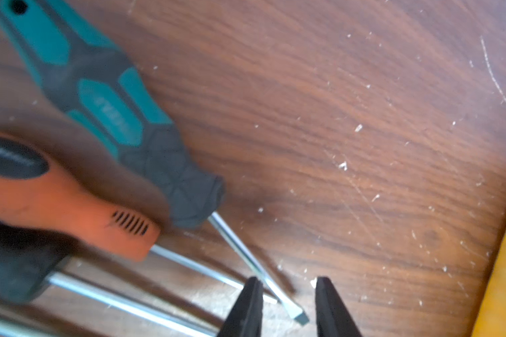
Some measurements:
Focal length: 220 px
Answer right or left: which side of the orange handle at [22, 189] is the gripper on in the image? right
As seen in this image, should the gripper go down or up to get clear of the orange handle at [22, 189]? down
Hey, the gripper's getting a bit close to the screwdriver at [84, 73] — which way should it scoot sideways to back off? right
